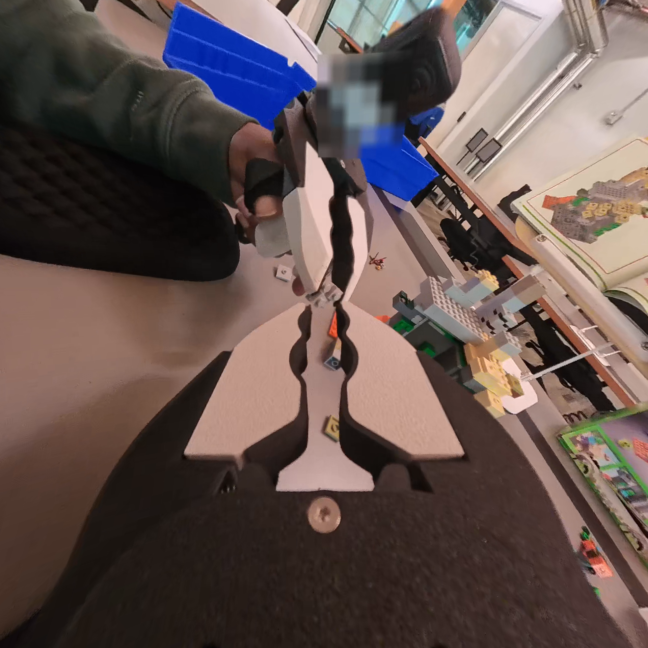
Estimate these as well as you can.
- Compute the depth of the point at (404, 435) in camera coordinates. Answer in a sentence.
- The distance between the lens and the point at (404, 435) is 2.7 inches.
- How far away from the viewer does the point at (594, 497) sit? Answer in a sentence.
- The point at (594, 497) sits 15.8 inches from the camera.
- What's the range from the camera to the point at (36, 367)? Answer in a sentence.
- The picture puts the point at (36, 367) at a depth of 5.7 inches.
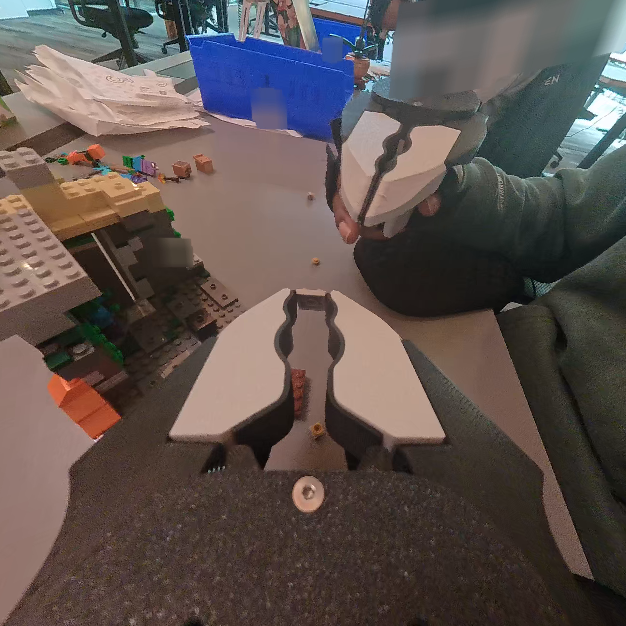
- Compute the depth of the point at (518, 133) in camera coordinates. Answer in a sentence.
- The distance between the lens and the point at (518, 133) is 32.3 inches.
- How far away from the viewer does the point at (383, 29) sit? Answer in a sentence.
- The point at (383, 29) sits 40.2 inches from the camera.
- What's the range from the camera to the point at (365, 127)? Answer in a sentence.
- The picture puts the point at (365, 127) at a depth of 6.3 inches.
